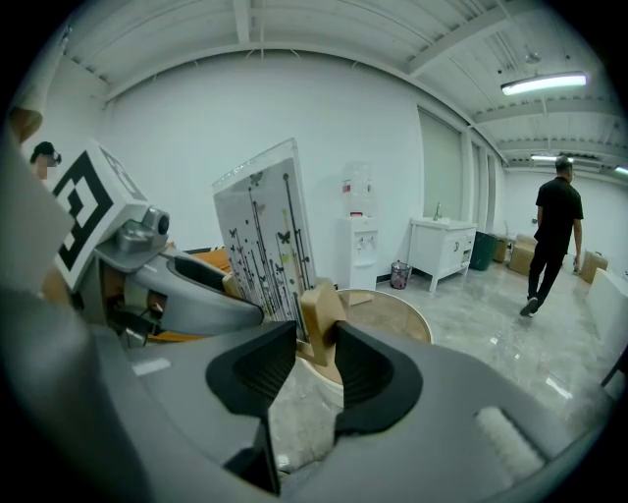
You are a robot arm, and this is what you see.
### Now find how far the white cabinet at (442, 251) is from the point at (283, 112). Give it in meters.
~2.04 meters

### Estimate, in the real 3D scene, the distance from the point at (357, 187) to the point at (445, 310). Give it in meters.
~1.39 meters

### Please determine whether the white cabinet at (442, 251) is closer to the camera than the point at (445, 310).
nope

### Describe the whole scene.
A fisheye view shows gray gripper jaws with black pads in the foreground, near a clear panel patterned with dark stems and butterflies, and another gripper device carrying a black-and-white marker cube on the left. Behind them is a white-walled room with a water dispenser, a white sink cabinet and some boxes on a shiny floor. A person in dark clothes walks on the right, and someone in a dark cap is partly visible at the left edge.

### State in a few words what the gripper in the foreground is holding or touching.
A light wooden piece

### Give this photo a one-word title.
Workshop

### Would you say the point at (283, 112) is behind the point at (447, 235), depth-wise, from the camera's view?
nope

